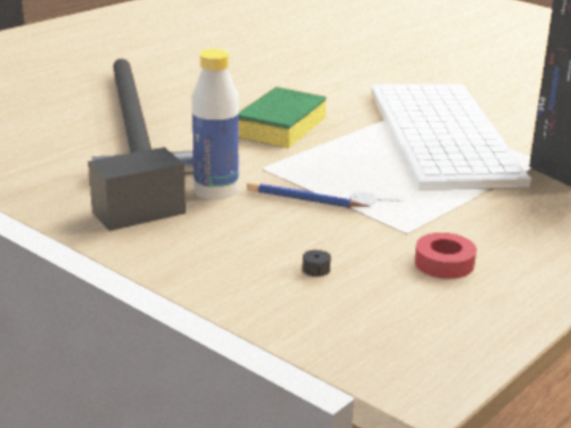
How far is it from the keyboard near [447, 139] over to the pencil near [304, 196], in centimetres? No need to be exact. Number only.
23
Give me the depth of the keyboard near [447, 139]. Answer in centimetres. No need to be exact. Number only.
122
quick q: the gear near [315, 263] farther from cam than the spot at pixel [368, 193]? Answer yes or no.
No.
